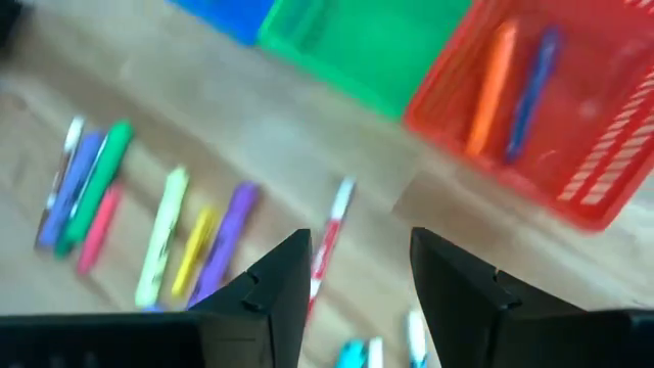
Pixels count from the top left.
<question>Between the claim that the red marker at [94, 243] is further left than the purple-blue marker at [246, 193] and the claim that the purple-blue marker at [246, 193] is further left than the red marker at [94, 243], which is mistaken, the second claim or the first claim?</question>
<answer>the second claim</answer>
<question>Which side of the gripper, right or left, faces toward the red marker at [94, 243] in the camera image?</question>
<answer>left</answer>
